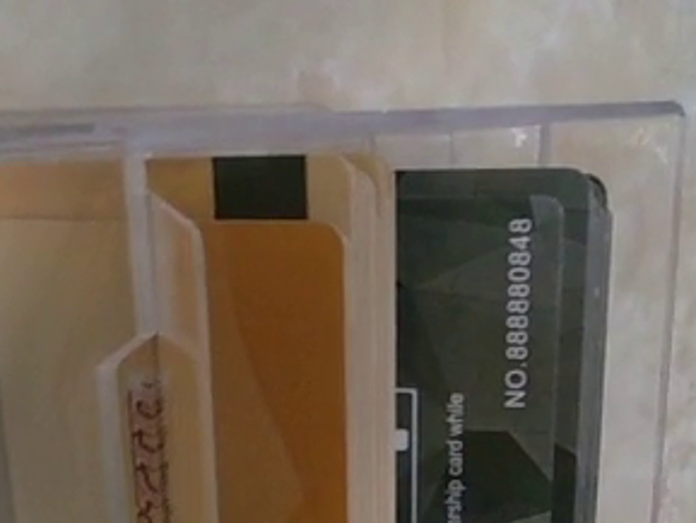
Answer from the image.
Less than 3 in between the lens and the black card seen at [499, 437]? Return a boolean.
false
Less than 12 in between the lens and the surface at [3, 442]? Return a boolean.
true
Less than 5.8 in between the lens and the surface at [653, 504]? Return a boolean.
false
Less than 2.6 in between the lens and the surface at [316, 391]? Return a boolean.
false
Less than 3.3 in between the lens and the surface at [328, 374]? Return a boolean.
false
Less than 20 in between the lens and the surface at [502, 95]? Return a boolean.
true
